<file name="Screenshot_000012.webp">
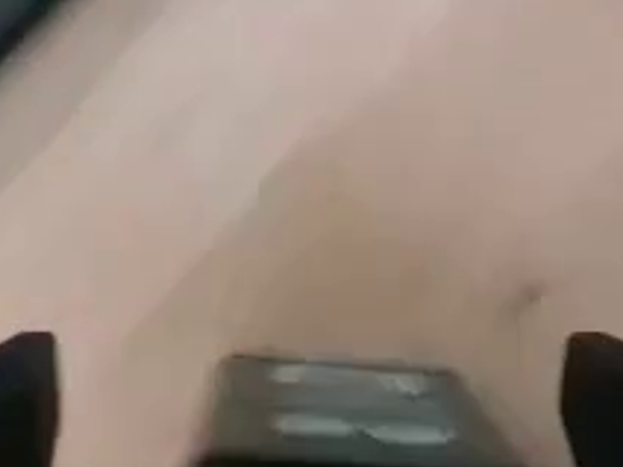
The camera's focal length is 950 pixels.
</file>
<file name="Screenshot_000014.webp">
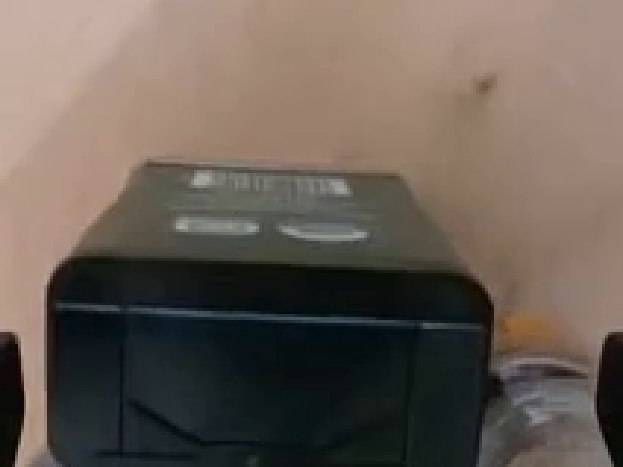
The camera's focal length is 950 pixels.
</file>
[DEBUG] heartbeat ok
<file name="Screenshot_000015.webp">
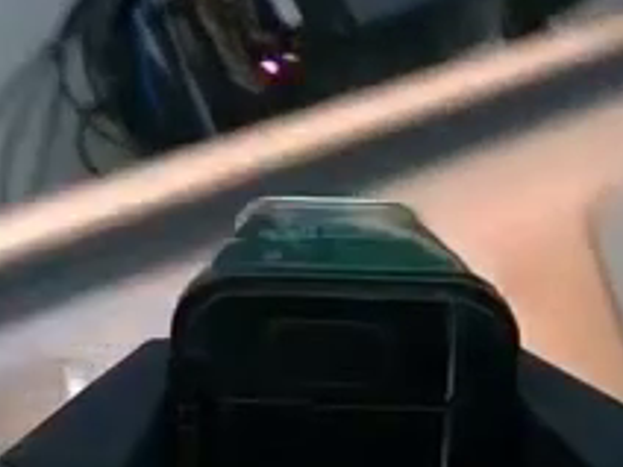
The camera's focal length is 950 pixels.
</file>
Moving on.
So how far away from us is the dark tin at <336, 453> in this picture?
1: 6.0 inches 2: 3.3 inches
2
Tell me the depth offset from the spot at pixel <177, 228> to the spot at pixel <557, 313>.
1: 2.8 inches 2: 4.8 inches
1
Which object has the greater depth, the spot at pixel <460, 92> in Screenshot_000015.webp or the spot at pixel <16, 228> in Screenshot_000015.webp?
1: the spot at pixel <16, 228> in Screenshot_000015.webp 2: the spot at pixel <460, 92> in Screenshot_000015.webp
2
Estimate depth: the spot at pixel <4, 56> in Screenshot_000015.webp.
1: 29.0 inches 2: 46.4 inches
2
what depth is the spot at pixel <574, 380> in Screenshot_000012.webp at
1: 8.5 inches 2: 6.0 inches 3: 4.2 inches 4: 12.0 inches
3
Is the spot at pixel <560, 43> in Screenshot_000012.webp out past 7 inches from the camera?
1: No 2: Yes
2
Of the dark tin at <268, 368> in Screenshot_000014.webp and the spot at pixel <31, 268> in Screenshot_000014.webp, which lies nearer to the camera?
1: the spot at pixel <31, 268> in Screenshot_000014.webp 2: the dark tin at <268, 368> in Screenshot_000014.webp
2
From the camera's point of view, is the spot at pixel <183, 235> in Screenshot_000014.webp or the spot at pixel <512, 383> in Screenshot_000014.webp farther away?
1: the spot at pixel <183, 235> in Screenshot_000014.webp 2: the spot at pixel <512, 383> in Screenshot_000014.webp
2
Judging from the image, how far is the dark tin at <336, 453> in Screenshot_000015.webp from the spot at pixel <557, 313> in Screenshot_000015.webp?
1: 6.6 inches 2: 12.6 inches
2
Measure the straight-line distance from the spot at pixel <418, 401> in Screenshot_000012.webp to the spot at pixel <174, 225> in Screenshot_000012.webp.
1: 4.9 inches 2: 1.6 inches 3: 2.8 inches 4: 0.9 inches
3
